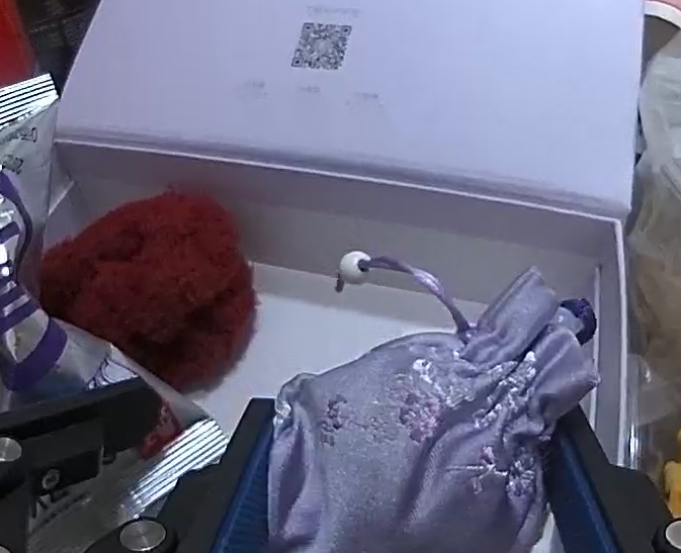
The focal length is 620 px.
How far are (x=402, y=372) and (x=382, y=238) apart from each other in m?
0.117

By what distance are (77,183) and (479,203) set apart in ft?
0.544

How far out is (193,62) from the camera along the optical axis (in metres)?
0.221

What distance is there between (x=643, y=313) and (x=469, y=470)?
12.0cm

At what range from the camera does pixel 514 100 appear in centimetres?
19.1

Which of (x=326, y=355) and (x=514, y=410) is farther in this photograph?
(x=326, y=355)

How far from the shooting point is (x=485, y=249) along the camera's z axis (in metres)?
0.205

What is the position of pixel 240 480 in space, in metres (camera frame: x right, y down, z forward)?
(-0.016, 0.031, 0.092)

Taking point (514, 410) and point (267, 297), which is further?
point (267, 297)

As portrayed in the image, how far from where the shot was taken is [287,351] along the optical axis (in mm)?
225

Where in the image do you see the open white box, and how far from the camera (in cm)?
(613, 316), 16.6 cm

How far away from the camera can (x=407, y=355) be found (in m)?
0.104

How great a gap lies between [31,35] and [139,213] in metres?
0.155

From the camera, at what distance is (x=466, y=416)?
0.099 m

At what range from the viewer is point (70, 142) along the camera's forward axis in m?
0.230

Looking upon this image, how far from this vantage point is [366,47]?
0.676ft

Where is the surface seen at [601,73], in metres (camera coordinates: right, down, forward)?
(0.085, -0.067, 0.186)
